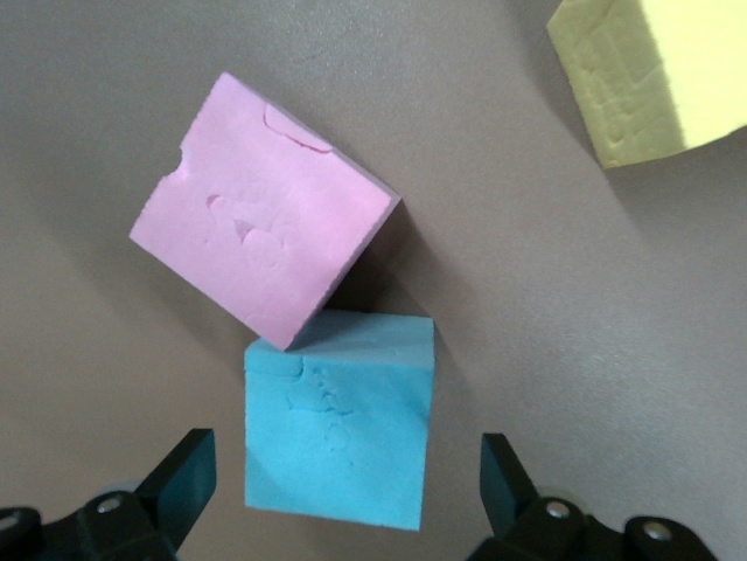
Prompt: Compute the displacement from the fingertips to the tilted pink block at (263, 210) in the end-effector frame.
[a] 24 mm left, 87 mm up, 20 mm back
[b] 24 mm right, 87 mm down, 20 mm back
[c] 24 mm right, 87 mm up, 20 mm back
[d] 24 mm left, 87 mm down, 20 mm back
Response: [a]

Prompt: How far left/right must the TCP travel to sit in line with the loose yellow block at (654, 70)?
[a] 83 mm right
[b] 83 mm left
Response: [a]

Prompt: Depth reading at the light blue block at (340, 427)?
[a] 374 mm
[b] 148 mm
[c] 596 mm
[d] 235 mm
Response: [b]

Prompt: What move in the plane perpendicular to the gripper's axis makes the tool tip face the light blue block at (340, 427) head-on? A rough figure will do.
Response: 2 mm left, 17 mm up

